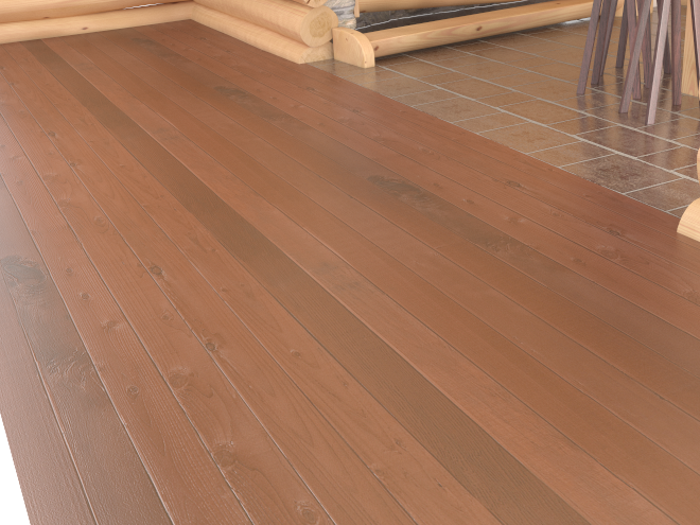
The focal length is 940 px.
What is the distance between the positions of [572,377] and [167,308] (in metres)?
1.66

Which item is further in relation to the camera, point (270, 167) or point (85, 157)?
point (85, 157)

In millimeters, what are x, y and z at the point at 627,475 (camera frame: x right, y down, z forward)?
(790, 607, 2695)

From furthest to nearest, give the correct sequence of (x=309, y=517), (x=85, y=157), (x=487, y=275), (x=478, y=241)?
1. (x=85, y=157)
2. (x=478, y=241)
3. (x=487, y=275)
4. (x=309, y=517)

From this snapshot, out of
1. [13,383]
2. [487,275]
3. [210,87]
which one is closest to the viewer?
[13,383]

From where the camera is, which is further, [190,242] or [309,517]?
[190,242]

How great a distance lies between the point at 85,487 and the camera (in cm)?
281

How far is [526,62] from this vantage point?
24.7 ft

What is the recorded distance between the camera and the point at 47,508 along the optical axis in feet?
8.98

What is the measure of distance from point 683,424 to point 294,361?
134 cm

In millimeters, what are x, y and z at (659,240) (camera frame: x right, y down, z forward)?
(1377, -99, 4168)

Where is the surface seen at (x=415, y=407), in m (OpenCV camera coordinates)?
(0.21, 0.47, 3.08)

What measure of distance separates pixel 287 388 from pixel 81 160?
10.3ft

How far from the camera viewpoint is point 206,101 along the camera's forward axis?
6.99 meters

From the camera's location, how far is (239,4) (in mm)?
9135

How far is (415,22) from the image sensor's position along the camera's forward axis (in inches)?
372

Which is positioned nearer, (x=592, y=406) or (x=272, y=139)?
(x=592, y=406)

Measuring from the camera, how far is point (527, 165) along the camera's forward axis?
5200 mm

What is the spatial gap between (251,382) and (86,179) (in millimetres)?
2630

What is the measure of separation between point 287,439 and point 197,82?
515 centimetres

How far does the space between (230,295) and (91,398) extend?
2.76 ft

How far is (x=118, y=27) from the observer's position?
10.2m

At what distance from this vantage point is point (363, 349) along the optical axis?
3452 mm
